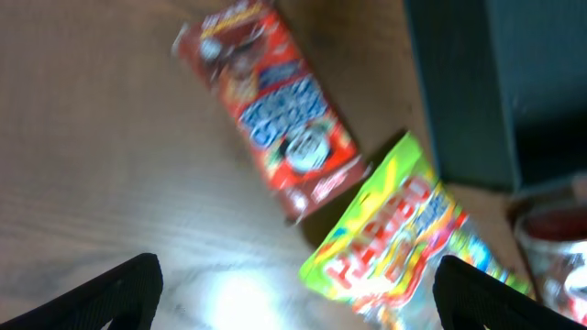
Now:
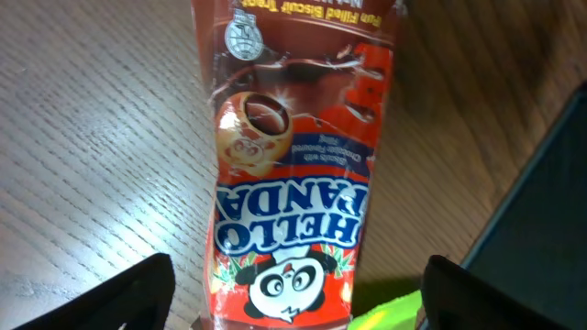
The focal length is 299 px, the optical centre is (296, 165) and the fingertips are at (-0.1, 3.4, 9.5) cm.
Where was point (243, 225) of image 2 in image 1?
[261, 128]
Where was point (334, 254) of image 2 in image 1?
[319, 122]
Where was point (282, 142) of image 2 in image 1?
[253, 79]
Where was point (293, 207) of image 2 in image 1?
[279, 108]
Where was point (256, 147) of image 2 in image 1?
[243, 88]
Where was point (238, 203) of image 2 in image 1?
[252, 118]
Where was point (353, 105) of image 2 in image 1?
[274, 47]
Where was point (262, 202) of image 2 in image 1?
[262, 112]
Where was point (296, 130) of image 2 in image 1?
[256, 71]
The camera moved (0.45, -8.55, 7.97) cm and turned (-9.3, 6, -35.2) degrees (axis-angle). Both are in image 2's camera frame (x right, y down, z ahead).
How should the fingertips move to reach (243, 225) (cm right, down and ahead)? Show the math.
In image 1: (261, 128)
Lens distortion: small
Corrected for the turn = (261, 128) rotated by (9.3, -6, 35.2) degrees = (273, 55)
Parallax in y = 55 − 225 = -170 px
Pixels from centre = 55 − 165 = -110 px
Depth = (focal length × move down − pixels from centre × move ahead) ÷ parallax = (299 × (-8.55) − (-110) × 7.97) ÷ (-170) = (-2556.45 − (-876.7)) ÷ (-170) = -1679.75 ÷ (-170) = 9.9 cm
Right of the camera = (x − centre x) × depth ÷ focal length = (243 − 296) × 9.9 ÷ 299 = -1.8 cm
Down from the camera = (y − centre y) × depth ÷ focal length = (225 − 165) × 9.9 ÷ 299 = 2.0 cm
Offset = (right, down, depth) − fingertips = (-1.8, 2.0, 9.9) − (-0.1, 3.4, 9.5) = (-1.7, -1.4, 0.4) cm
Between the fingers? maybe
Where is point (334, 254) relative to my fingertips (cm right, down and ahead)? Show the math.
In image 1: (319, 122)
Lens distortion: small
Corrected for the turn = (319, 122) rotated by (9.3, -6, 35.2) degrees = (326, 87)
Parallax in y = 87 − 254 = -167 px
Pixels from centre = 87 − 165 = -78 px
Depth = (focal length × move down − pixels from centre × move ahead) ÷ parallax = (299 × (-8.55) − (-78) × 7.97) ÷ (-167) = (-2556.45 − (-621.66)) ÷ (-167) = -1934.79 ÷ (-167) = 11.6 cm
Right of the camera = (x − centre x) × depth ÷ focal length = (334 − 296) × 11.6 ÷ 299 = 1.5 cm
Down from the camera = (y − centre y) × depth ÷ focal length = (254 − 165) × 11.6 ÷ 299 = 3.5 cm
Offset = (right, down, depth) − fingertips = (1.5, 3.5, 11.6) − (-0.1, 3.4, 9.5) = (1.6, 0.1, 2.1) cm
Between the fingers? no
